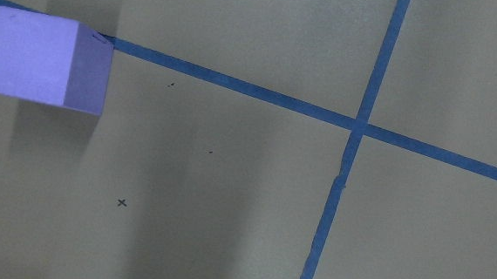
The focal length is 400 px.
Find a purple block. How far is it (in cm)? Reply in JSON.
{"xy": [49, 62], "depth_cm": 27.3}
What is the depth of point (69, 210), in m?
0.333
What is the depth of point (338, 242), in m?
0.333
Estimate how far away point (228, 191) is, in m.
0.333
